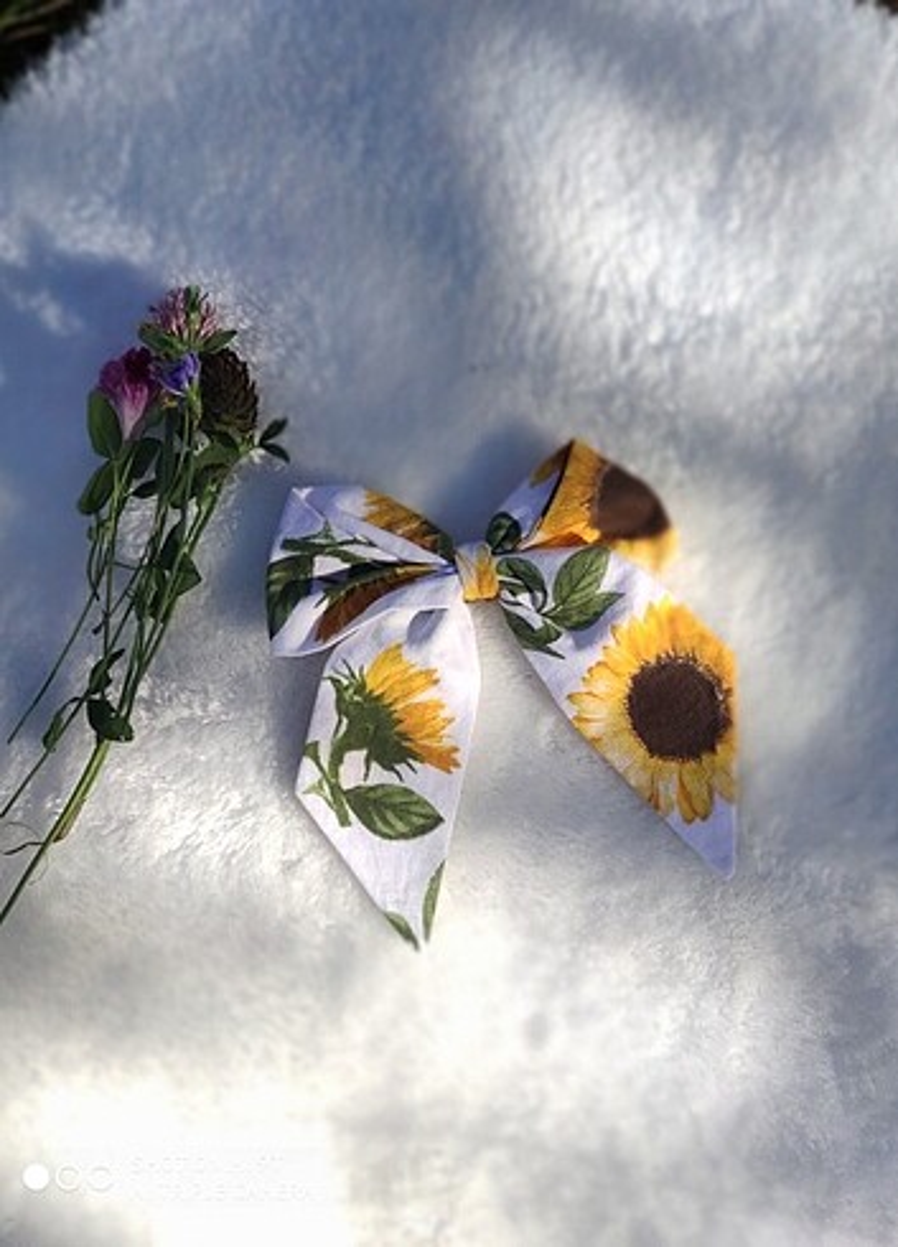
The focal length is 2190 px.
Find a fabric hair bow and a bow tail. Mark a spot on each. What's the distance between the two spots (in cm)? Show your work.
Fabric hair bow: at (436, 660), depth: about 58.7 cm
Bow tail: at (395, 754), depth: about 59.1 cm
Gap across the image: about 2.8 cm
Depth gap = 59.1 - 58.7 = 0.4 cm
Straight-line distance = sqrt(gap across the image^2 + depth gap^2) = sqrt(2.8^2 + 0.4^2) = 2.8 cm
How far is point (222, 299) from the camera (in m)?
0.597
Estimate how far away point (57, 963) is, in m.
0.598
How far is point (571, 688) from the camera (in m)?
0.595
